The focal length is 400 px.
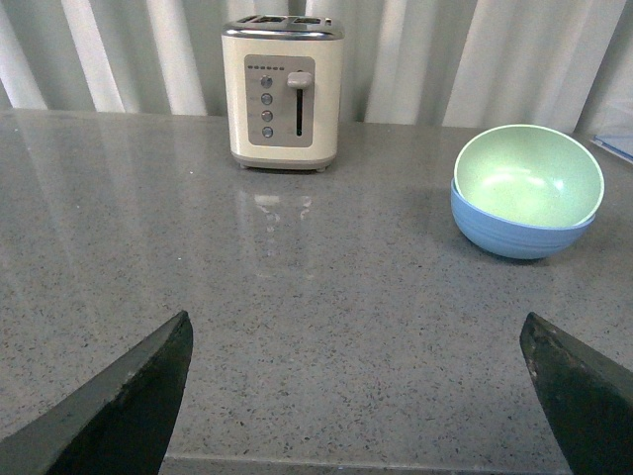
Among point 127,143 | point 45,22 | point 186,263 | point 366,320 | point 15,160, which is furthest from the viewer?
point 45,22

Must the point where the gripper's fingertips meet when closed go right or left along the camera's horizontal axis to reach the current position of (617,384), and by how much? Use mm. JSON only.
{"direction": "right", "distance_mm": 48}

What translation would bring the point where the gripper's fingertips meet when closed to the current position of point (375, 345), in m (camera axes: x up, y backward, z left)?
(-0.053, -0.184, -0.034)

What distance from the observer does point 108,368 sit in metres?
0.077

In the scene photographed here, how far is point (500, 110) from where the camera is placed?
0.769 meters

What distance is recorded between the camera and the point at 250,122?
0.497 meters

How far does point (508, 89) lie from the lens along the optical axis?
74.4 cm

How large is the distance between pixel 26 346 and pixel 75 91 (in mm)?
692

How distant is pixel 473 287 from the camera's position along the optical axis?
1.145ft

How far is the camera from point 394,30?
2.210ft

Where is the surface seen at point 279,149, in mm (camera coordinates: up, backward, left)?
(122, -516, 48)

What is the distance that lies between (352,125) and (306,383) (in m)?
0.621

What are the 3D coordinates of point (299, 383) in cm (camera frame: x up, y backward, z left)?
(-9.1, -25.6, 1.1)

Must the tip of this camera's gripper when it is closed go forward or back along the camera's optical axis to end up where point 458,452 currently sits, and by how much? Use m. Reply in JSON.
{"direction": "forward", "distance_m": 0.117}

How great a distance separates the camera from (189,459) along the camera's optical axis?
21.2cm

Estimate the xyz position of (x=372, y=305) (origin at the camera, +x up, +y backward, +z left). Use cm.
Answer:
(-5.1, -32.3, -4.6)

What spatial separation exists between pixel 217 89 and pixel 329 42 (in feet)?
1.246

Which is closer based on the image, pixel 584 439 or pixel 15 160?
pixel 584 439

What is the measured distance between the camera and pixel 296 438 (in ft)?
0.732

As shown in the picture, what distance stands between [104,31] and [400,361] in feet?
2.487

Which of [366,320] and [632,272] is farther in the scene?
[632,272]

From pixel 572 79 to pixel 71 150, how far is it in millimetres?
875

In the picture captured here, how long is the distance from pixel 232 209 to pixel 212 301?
0.535 ft

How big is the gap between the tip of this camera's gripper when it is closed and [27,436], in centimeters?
6.8

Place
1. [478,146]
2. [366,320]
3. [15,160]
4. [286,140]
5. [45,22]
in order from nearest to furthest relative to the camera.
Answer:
1. [366,320]
2. [478,146]
3. [286,140]
4. [15,160]
5. [45,22]

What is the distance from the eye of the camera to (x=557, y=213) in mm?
396

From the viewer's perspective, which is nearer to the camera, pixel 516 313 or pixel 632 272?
pixel 516 313
